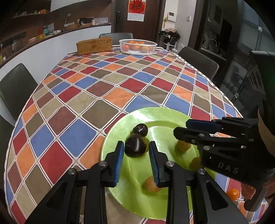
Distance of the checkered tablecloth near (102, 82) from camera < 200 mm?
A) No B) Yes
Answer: A
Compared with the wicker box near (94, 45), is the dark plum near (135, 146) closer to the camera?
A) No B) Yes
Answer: B
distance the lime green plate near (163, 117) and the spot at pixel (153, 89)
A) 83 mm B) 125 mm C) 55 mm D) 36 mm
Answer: B
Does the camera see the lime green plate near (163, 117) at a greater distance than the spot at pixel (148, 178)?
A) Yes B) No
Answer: A
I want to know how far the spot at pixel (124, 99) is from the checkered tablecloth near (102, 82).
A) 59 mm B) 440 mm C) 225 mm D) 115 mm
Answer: D
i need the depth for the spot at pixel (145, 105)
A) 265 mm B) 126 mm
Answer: A
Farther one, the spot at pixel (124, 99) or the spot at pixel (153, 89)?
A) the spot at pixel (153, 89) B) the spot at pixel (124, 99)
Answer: A
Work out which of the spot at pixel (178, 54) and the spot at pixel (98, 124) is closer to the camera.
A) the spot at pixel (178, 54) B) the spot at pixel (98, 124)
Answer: B
